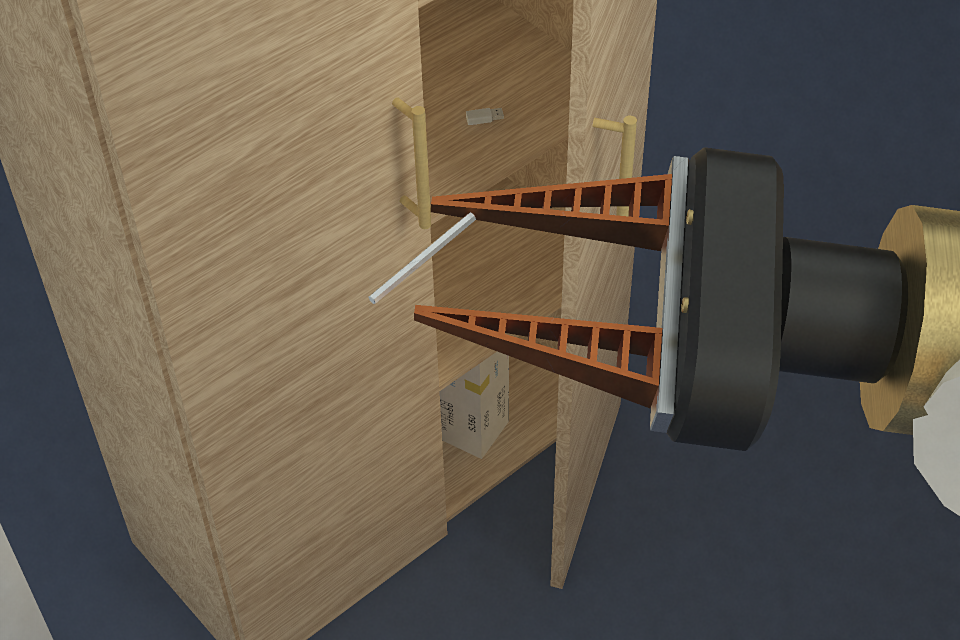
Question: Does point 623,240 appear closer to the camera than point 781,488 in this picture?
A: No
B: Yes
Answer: B

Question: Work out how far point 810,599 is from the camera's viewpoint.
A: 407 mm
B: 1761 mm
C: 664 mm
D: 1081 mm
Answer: B

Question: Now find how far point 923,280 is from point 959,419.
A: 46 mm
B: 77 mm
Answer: A

